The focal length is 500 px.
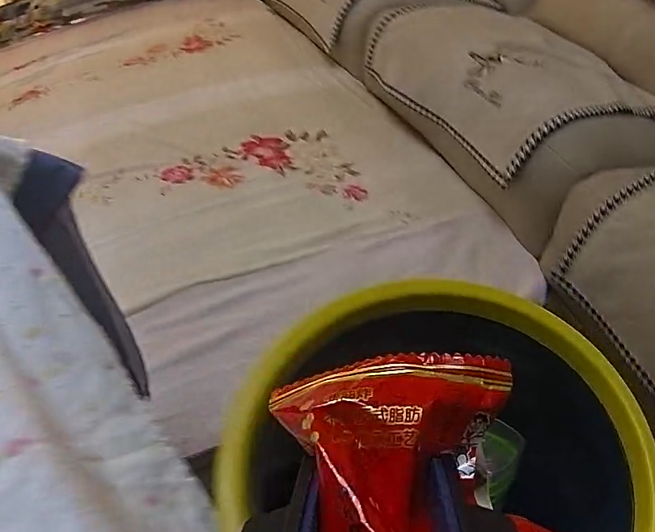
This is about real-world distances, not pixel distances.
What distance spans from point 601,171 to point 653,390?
0.41 metres

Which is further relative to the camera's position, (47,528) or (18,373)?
(18,373)

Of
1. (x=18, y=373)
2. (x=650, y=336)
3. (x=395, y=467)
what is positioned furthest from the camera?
(x=650, y=336)

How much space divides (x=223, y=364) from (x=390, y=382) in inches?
27.01

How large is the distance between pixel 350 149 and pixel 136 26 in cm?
116.4

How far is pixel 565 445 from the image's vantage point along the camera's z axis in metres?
0.27

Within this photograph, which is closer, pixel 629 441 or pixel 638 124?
pixel 629 441

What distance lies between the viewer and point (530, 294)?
2.919 ft

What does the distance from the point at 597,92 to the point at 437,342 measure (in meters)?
0.90

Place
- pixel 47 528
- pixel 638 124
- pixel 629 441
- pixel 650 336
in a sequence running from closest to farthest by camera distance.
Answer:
pixel 47 528, pixel 629 441, pixel 650 336, pixel 638 124

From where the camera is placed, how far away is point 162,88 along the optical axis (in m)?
1.33

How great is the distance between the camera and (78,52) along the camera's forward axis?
1.53m

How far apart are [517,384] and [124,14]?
210.4 cm

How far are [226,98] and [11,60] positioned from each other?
42.42 inches

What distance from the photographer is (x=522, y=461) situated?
0.997 ft

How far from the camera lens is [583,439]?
262 mm

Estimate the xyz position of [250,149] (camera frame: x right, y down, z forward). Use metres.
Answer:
(-0.181, -0.276, 1.138)

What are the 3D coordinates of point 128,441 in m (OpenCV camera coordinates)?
(-0.107, 0.088, 0.236)

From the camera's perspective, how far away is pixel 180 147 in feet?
3.73

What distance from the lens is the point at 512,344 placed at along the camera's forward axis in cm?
28.6

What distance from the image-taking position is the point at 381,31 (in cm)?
118.8

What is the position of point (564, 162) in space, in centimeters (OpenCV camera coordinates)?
(42.5, -20.3, 82.9)

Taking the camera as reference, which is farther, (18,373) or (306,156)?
(306,156)
